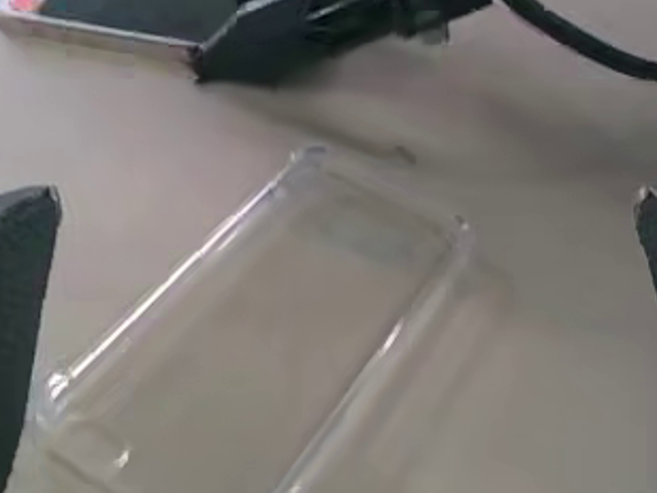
what's the real distance the phone near (x=118, y=5) to the case near (x=261, y=374)
Report lengths in cm. No need to be exact. Leave out the unit.
16

How do the point at (x=355, y=276) and the point at (x=434, y=97) compare, which is closer to the camera?
point at (x=355, y=276)

How much is the distance from the point at (x=103, y=372) to the point at (x=101, y=92) (cm)? No need to be exact. Leave out the unit.
12

Looking at this photo, would you say the case near (x=261, y=374) is nearer to the camera than the phone near (x=118, y=5)?
yes

Estimate the distance that separates the point at (x=406, y=156) and the point at (x=559, y=188). Report lengths in cm. No need to be exact. Leave out the unit.
5

What is the depth value of the point at (x=103, y=372) (cm)? No need to be exact. Leave out the unit.
20

The point at (x=276, y=453) and the point at (x=559, y=188): which of them is farther from the lens?
point at (x=559, y=188)

The point at (x=406, y=156) is how far from the camera (cm)? No need to be exact. Leave out the unit.
27

